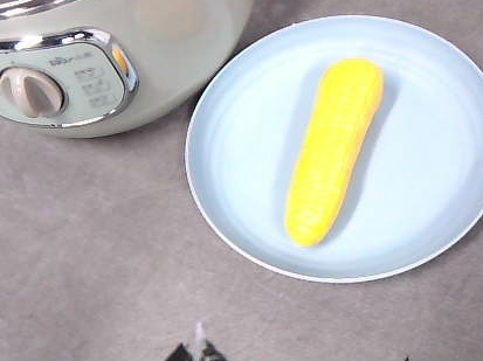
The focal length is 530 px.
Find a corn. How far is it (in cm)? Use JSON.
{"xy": [333, 148], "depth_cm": 33.0}
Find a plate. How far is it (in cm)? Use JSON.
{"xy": [446, 173], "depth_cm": 34.4}
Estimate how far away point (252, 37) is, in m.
0.429
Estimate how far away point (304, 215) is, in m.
0.325
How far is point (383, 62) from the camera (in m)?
0.382
